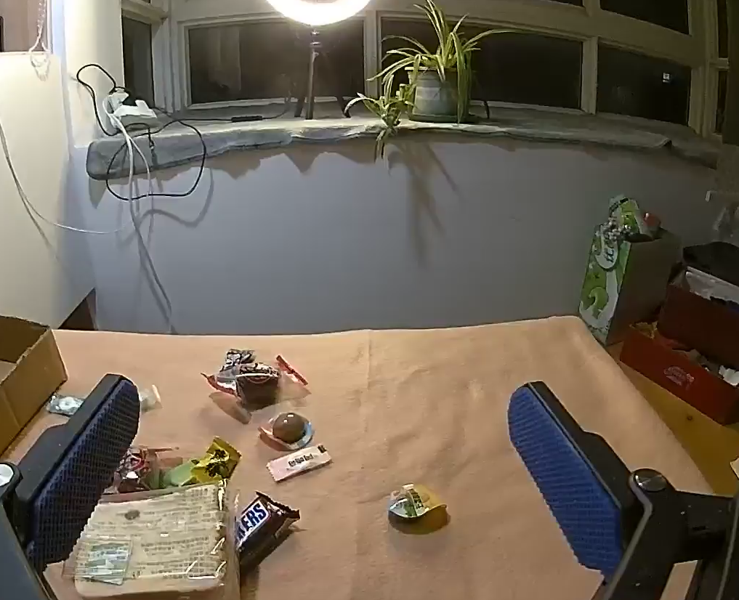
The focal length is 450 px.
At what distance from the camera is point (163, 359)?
0.444 meters

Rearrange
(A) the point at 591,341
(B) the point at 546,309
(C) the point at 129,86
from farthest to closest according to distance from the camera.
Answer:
(C) the point at 129,86, (B) the point at 546,309, (A) the point at 591,341

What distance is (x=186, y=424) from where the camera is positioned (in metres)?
0.364

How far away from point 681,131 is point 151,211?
80.76 inches

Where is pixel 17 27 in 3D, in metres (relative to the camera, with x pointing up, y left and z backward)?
(0.522, 0.681, -0.543)

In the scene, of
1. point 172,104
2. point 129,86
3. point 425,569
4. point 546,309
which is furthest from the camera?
point 172,104

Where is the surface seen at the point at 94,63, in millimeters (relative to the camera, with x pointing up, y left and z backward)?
(512, 598, -742)

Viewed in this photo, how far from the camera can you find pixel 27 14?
1.767 ft

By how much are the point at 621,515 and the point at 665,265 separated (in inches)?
40.40

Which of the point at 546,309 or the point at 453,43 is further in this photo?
the point at 546,309

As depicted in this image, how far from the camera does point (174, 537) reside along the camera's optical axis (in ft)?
0.708

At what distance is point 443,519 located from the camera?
0.944ft

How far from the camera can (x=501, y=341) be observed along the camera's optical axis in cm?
48.9

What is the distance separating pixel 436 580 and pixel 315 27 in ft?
3.416

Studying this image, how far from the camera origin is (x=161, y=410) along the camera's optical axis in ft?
1.236

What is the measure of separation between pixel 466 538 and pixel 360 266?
2.192 feet

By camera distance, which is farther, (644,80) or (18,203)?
(644,80)

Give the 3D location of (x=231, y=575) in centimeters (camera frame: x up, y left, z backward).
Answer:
(-15.8, 7.2, -20.8)

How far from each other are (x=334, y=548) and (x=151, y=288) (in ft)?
2.528

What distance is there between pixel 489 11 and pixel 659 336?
1.239 m

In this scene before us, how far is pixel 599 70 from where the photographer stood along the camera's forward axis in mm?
1442

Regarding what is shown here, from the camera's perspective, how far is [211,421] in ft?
1.218

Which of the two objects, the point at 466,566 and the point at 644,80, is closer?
the point at 466,566
